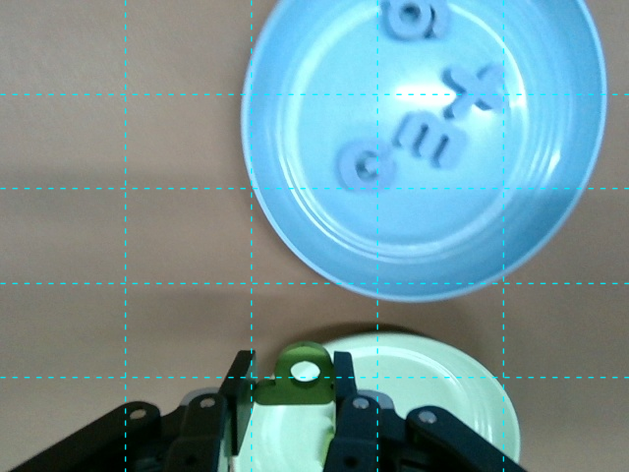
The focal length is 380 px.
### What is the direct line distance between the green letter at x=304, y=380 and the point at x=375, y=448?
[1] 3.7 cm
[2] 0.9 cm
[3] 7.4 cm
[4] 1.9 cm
[3] 7.4 cm

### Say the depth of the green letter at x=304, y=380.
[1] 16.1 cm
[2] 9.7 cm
[1] 16.1 cm

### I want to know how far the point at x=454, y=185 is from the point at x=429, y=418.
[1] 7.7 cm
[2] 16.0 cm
[2] 16.0 cm

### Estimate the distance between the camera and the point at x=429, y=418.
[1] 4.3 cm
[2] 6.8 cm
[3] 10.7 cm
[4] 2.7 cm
[3] 10.7 cm

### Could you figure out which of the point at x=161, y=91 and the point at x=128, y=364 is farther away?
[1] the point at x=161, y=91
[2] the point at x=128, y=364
[2] the point at x=128, y=364

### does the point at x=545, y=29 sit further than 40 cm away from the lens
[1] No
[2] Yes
[1] No

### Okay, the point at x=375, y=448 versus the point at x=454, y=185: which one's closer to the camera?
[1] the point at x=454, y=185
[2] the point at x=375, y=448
[2] the point at x=375, y=448

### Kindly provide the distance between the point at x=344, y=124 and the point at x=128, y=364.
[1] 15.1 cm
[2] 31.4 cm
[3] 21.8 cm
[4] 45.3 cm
[3] 21.8 cm

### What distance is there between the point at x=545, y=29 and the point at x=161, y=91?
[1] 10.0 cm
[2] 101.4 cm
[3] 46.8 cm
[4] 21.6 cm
[4] 21.6 cm

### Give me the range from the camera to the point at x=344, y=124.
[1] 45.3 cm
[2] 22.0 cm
[2] 22.0 cm

